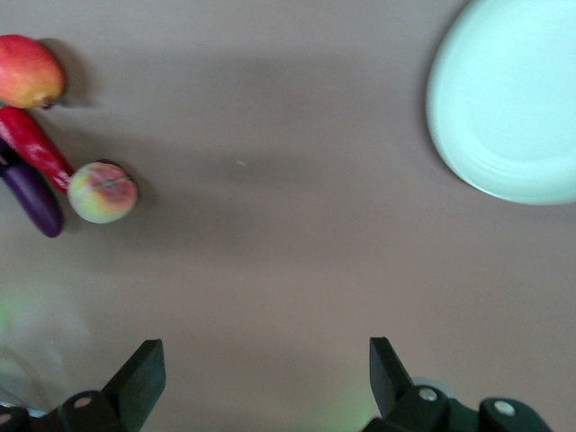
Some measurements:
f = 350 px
Roughly how far is the surface at (219, 141) from the green plate near (513, 100) in the actual scene? Reply in plain English.
Answer: It comes to 321 mm.
dist the surface at (439, 372) to the surface at (448, 355)? Reply in plain English.
Answer: Roughly 36 mm in a straight line.
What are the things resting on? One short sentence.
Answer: They are resting on a plain, smooth greyish-beige surface.
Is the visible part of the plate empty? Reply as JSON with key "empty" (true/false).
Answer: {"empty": true}
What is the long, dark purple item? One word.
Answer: Eggplant
